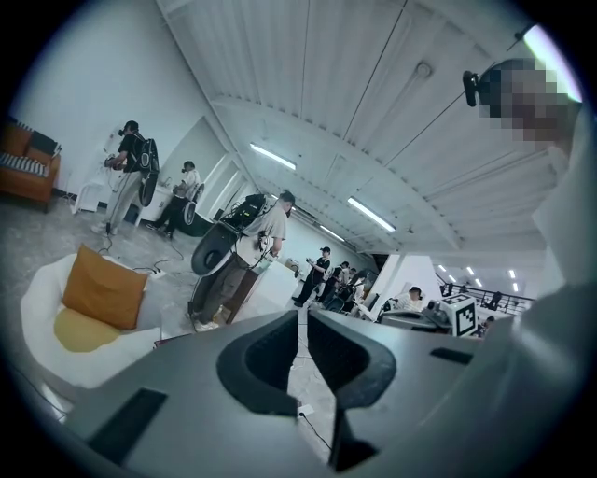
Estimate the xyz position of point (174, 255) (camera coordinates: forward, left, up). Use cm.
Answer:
(196.1, 219.7, -27.3)

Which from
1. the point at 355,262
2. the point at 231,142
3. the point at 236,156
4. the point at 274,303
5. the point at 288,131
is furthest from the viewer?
the point at 355,262

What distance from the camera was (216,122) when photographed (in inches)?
99.58

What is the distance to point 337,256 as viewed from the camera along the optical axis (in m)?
5.00

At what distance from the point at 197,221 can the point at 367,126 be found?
13.719 feet

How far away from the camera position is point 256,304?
2.25m

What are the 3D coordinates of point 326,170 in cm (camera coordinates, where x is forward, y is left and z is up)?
(283.6, -55.0, 150.9)

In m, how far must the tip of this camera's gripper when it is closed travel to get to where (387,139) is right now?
2.18

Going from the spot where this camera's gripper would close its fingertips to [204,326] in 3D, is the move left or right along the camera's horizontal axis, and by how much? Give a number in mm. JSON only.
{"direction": "left", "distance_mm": 985}

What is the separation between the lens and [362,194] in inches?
114.14

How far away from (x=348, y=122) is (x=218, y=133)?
130.53 inches

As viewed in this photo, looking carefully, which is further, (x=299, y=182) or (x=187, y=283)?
(x=299, y=182)

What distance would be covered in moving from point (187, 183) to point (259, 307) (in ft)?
8.90

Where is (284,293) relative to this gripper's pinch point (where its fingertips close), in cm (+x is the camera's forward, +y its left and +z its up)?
(276.5, 34.4, -110.1)

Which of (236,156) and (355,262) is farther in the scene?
(355,262)

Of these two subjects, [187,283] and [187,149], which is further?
[187,149]

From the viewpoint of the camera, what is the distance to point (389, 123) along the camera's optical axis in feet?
3.94

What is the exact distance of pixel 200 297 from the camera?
1.12 metres

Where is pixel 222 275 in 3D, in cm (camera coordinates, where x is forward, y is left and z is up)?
(110.5, 67.8, -31.4)

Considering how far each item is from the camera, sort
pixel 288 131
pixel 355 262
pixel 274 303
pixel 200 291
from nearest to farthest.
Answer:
pixel 200 291, pixel 288 131, pixel 274 303, pixel 355 262

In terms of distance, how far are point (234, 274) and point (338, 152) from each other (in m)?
2.19

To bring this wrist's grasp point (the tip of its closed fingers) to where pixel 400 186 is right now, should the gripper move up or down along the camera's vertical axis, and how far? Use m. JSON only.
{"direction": "up", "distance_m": 0.920}

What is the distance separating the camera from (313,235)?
5021mm

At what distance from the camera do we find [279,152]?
119.11 inches

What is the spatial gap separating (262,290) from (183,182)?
271.7 centimetres

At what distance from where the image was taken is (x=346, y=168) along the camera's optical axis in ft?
7.95

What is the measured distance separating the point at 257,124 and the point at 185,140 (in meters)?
1.66
